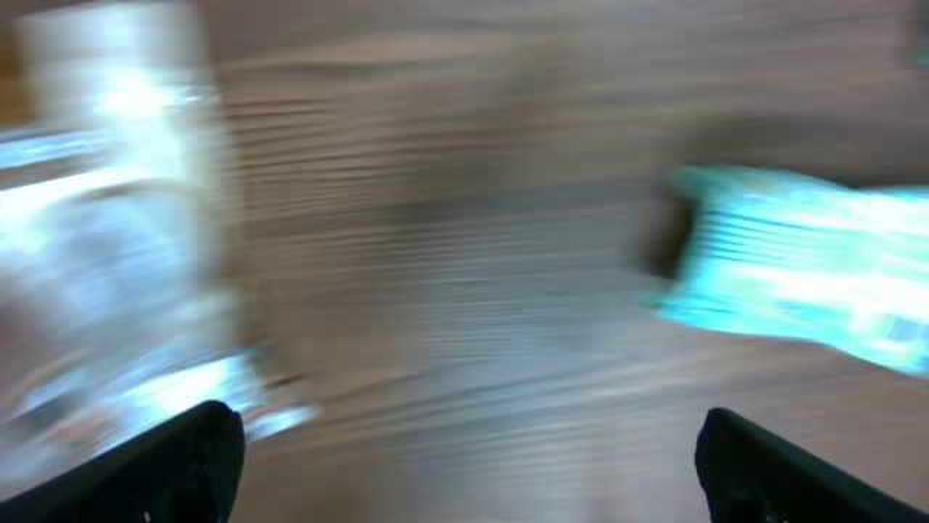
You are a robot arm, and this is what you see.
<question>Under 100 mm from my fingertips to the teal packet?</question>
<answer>No</answer>
